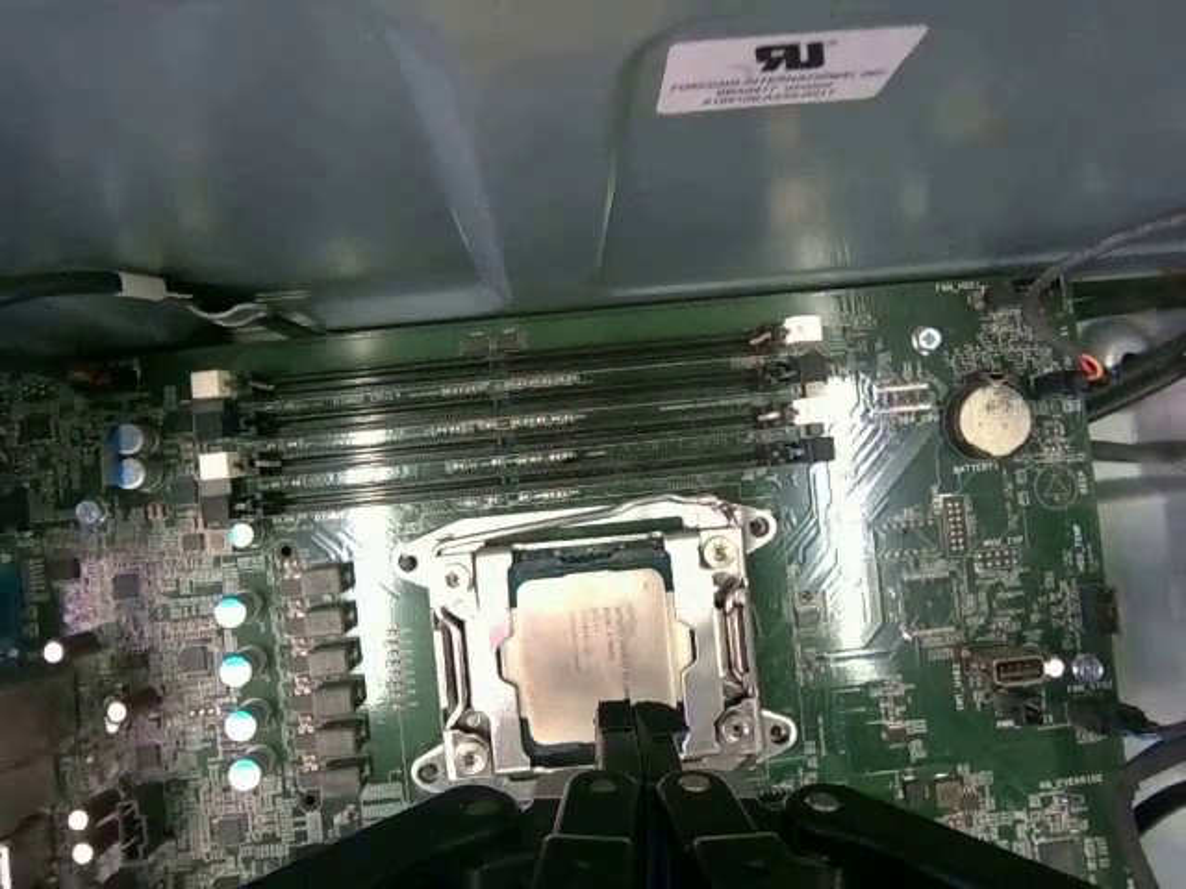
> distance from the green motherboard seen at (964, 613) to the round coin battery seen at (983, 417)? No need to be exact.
As the crow flies, the green motherboard to the round coin battery is 0.05 m.
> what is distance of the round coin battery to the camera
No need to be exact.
From the lens, the round coin battery is about 0.20 m away.
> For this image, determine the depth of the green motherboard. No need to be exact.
In this image, the depth of the green motherboard is roughly 0.20 m.
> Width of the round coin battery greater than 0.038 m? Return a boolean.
False
